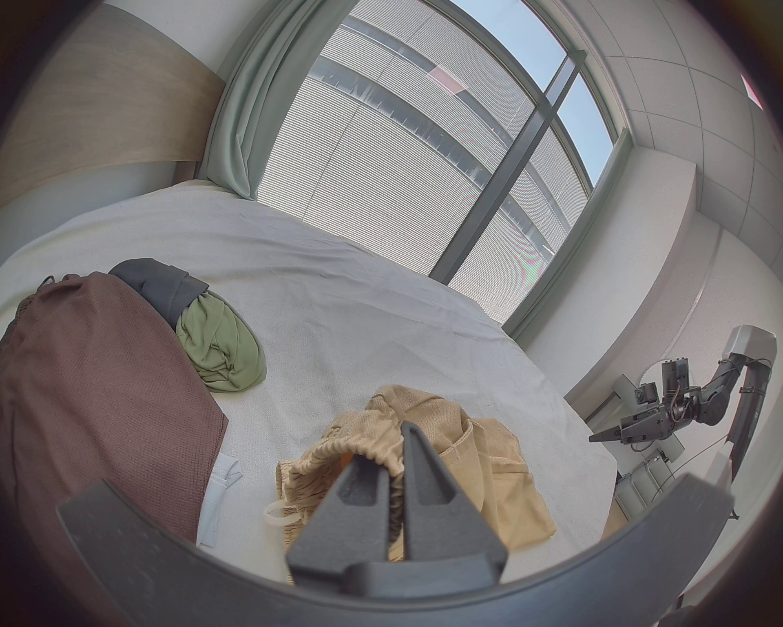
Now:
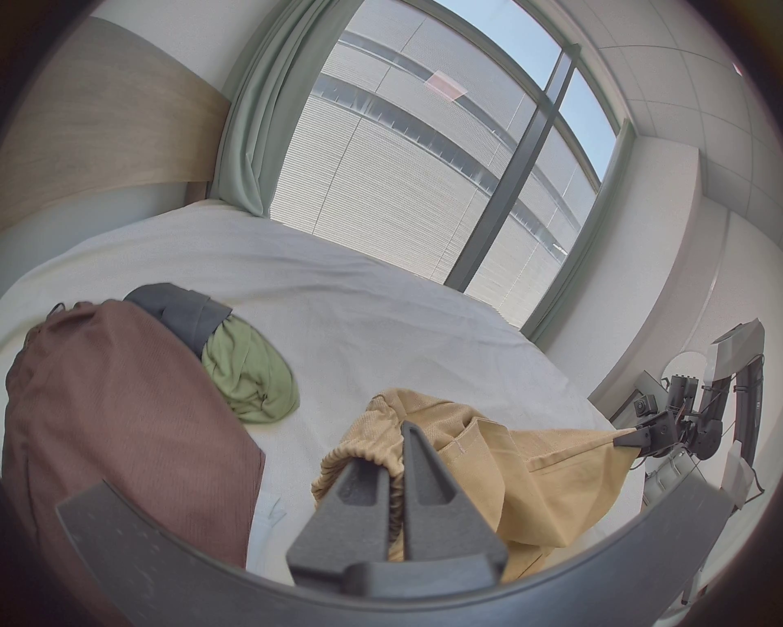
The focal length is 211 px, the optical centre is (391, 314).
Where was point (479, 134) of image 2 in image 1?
[474, 130]
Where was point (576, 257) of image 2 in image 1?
[563, 259]
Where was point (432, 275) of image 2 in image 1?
[416, 265]
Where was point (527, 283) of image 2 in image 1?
[511, 280]
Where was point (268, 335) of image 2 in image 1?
[242, 312]
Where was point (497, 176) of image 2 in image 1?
[491, 173]
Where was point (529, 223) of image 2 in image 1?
[521, 223]
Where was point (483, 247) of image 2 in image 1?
[469, 241]
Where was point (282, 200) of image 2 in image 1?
[272, 183]
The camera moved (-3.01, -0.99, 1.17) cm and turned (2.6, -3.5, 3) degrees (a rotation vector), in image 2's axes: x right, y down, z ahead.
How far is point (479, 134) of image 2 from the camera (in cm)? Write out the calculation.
Same point in image 1: (474, 130)
Lens distortion: too large to triangulate
Estimated depth ≈ 103.7 cm
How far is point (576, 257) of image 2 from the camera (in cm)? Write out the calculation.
Same point in image 1: (563, 259)
Lens distortion: too large to triangulate
Estimated depth ≈ 145.8 cm
